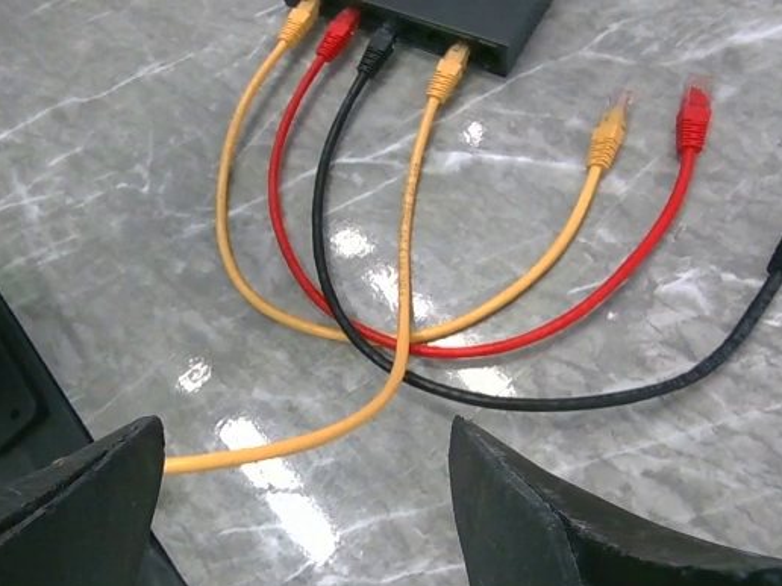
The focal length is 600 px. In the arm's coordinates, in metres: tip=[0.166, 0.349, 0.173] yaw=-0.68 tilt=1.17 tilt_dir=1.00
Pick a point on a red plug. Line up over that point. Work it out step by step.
Red plug: pixel (340, 31)
Spot straight below the gripper: (401, 484)
Offset right in the image ≈ -0.023 m
Offset up in the image ≈ 0.266 m
Image right, in the arm's axes = (cos(yaw), sin(yaw)) = (cos(-0.68), sin(-0.68)) = (0.778, -0.629)
Image up, in the arm's axes = (-sin(yaw), cos(yaw)) = (0.629, 0.778)
Move = offset right · image right + offset up · image up = -0.023 · (0.778, -0.629) + 0.266 · (0.629, 0.778) = (0.149, 0.221) m
Goal = tip + move = (0.166, 0.349) + (0.149, 0.221) = (0.315, 0.570) m
Length of the move = √(0.149² + 0.221²) = 0.267 m
Lined up to begin with (within 0.02 m)? 0.267 ≥ 0.02, so no
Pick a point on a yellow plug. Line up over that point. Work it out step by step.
Yellow plug: pixel (609, 132)
Spot straight below the gripper: (401, 484)
Offset right in the image ≈ 0.117 m
Offset up in the image ≈ 0.175 m
Image right, in the arm's axes = (cos(yaw), sin(yaw)) = (cos(-0.68), sin(-0.68)) = (0.778, -0.629)
Image up, in the arm's axes = (-sin(yaw), cos(yaw)) = (0.629, 0.778)
Move = offset right · image right + offset up · image up = 0.117 · (0.778, -0.629) + 0.175 · (0.629, 0.778) = (0.201, 0.063) m
Goal = tip + move = (0.166, 0.349) + (0.201, 0.063) = (0.367, 0.412) m
Length of the move = √(0.201² + 0.063²) = 0.211 m
Lined up to begin with (within 0.02 m)? 0.211 ≥ 0.02, so no
